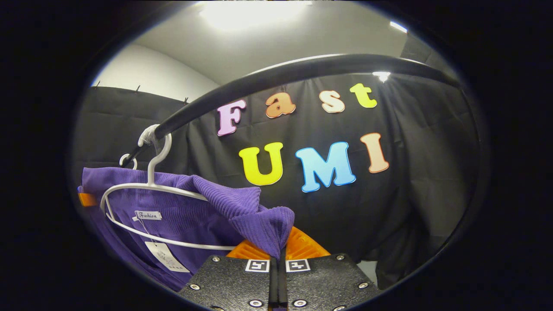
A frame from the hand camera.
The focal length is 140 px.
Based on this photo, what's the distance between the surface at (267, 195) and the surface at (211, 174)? Approximately 19 inches.
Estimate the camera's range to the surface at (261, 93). Approximately 43 inches.
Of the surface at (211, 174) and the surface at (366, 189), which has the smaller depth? The surface at (366, 189).
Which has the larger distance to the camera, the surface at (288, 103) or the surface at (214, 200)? The surface at (288, 103).
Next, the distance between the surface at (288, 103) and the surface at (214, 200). Approximately 42 inches.
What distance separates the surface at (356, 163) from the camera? Approximately 33 inches.
